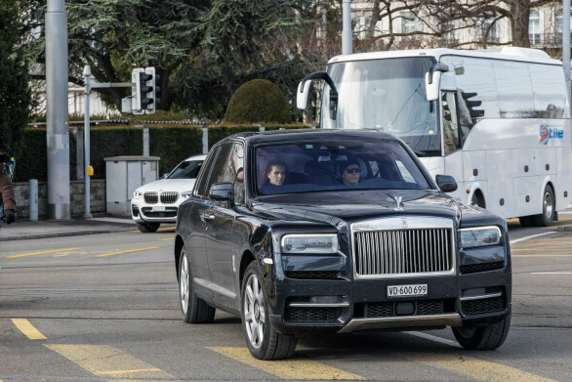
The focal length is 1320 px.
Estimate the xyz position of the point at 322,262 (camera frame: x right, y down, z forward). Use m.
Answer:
(0.27, 0.52, 9.58)

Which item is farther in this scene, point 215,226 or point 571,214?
point 571,214

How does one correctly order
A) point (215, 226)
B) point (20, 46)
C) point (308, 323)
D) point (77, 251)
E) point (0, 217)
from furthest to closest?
point (20, 46)
point (77, 251)
point (0, 217)
point (215, 226)
point (308, 323)

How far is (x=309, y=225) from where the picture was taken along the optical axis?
9.76 m

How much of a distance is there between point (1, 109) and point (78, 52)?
32.4ft

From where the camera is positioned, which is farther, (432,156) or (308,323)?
(432,156)

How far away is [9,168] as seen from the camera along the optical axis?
1554 centimetres

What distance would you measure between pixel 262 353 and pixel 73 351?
1761 mm

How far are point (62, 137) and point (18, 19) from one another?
466 centimetres

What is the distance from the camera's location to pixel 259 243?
9.94 meters

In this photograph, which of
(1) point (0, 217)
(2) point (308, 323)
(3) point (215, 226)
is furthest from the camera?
(1) point (0, 217)

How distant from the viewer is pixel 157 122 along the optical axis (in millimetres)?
40165

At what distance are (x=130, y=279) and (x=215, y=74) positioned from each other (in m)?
26.5

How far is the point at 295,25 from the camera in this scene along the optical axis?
40858mm

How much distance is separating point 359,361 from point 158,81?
109 ft

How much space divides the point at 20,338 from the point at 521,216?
17.3 meters

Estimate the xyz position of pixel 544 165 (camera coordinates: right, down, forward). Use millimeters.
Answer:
(5430, -533, 27477)

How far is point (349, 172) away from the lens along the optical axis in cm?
1117

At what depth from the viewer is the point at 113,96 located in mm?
45103

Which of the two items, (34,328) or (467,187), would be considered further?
(467,187)

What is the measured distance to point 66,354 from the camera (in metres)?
10.7

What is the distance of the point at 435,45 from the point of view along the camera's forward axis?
50.7m

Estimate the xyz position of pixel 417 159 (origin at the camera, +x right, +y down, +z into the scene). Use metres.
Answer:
(1.15, -0.27, 11.51)
